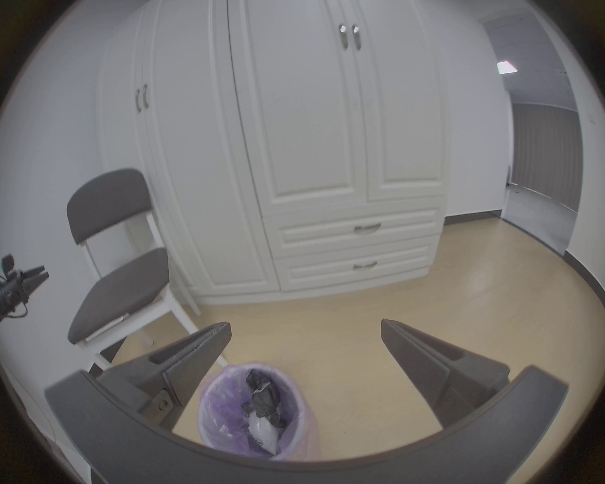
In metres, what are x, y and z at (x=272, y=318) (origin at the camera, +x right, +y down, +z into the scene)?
(-0.139, 0.358, 0.721)

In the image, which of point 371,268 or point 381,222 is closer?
point 381,222

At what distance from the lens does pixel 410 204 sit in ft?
1.886

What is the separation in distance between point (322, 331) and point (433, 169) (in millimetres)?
797

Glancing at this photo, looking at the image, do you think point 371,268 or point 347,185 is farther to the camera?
point 371,268

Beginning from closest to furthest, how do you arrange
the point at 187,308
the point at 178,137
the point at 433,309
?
the point at 178,137 → the point at 433,309 → the point at 187,308

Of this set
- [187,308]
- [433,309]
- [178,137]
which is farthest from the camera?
[187,308]

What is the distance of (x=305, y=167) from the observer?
51.8 centimetres

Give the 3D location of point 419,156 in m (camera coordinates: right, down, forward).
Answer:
(0.440, -0.322, 0.489)

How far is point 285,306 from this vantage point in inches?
30.70

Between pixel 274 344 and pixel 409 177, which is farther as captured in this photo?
pixel 274 344

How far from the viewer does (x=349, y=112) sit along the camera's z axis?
43.2cm

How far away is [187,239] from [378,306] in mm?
912

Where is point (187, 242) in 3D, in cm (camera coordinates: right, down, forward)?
(-51.3, 0.2, 63.4)

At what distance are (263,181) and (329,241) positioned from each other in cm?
33.3

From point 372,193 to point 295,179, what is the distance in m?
0.285

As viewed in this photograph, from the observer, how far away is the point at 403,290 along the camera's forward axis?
2.386 feet

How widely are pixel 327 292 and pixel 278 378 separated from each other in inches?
21.03

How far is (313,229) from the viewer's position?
0.618 m

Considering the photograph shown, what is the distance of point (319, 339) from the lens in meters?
0.593

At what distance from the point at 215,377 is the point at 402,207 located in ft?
2.669

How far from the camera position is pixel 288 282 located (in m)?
0.740

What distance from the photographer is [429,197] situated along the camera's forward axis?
1.834 feet
